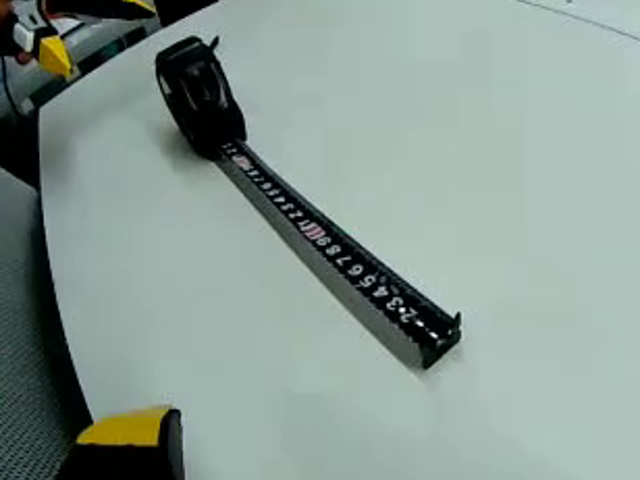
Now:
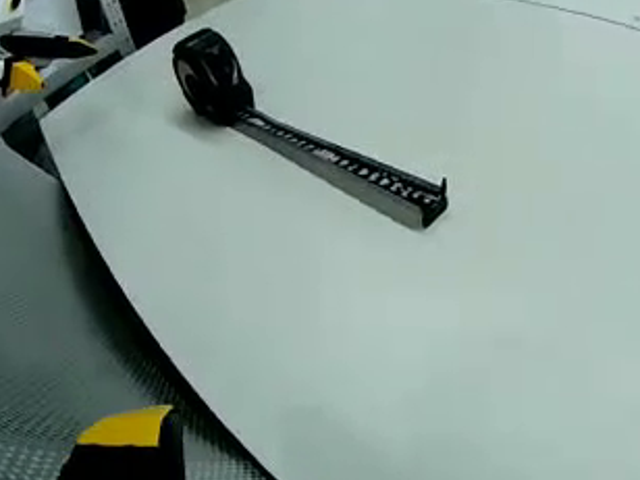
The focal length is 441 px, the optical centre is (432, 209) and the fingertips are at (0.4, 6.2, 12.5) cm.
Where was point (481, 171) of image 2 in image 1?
[499, 264]
